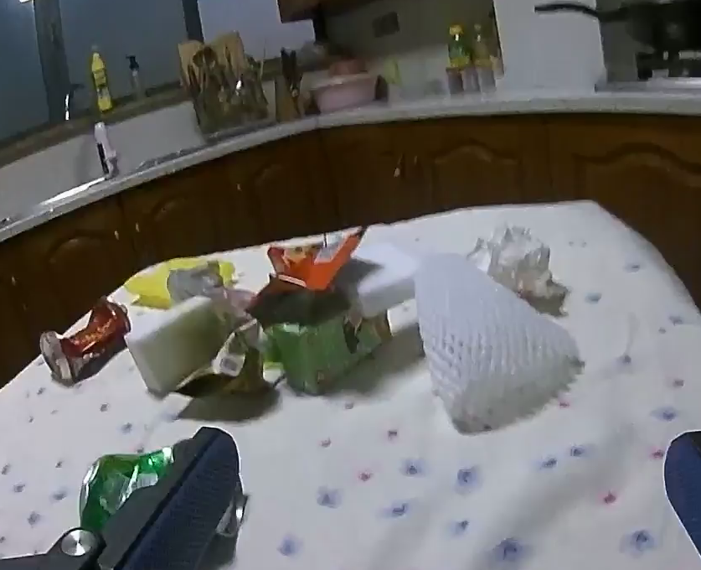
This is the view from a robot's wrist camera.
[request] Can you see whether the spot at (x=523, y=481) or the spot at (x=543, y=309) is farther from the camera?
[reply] The spot at (x=543, y=309) is deeper.
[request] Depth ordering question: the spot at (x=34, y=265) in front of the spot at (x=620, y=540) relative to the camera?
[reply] no
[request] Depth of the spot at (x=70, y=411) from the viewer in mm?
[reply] Maybe 397 millimetres.
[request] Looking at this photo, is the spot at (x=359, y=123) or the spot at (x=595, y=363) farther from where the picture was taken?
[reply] The spot at (x=359, y=123) sits farther back.
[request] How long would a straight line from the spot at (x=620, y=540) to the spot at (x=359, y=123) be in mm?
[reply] 1465 millimetres
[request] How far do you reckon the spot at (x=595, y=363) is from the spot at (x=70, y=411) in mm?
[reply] Around 419 millimetres, point to point.
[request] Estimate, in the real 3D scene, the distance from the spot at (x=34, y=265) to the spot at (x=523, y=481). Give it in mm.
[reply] Approximately 1466 millimetres.
